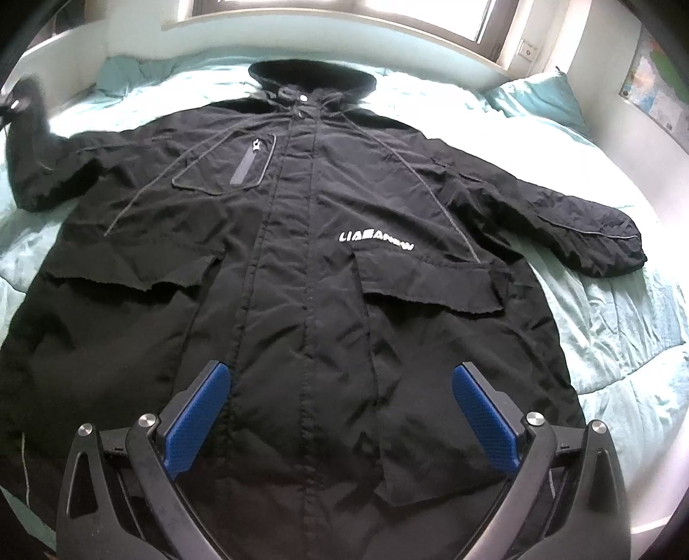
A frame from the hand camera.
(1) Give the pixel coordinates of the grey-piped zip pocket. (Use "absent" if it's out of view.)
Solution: x=241, y=168
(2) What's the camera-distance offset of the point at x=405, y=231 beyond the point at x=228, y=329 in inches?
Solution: ~4.2 in
